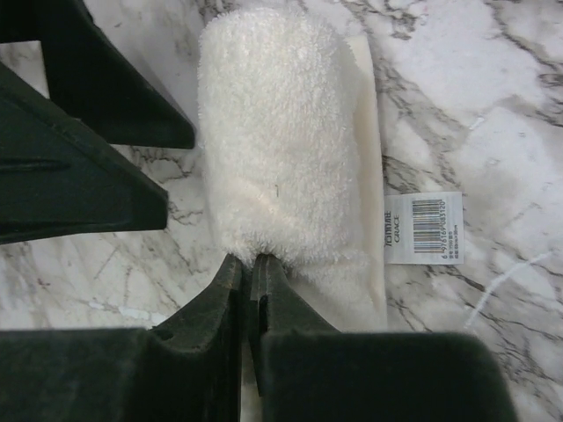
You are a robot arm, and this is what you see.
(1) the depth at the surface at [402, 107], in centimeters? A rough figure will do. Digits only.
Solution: 17
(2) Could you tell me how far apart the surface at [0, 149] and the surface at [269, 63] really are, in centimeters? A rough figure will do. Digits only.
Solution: 9
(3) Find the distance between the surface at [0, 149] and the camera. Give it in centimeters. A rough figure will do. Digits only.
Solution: 11
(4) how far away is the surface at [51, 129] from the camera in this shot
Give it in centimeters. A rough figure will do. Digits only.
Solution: 11
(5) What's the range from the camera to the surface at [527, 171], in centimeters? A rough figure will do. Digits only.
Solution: 15
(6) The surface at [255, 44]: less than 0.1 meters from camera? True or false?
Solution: False
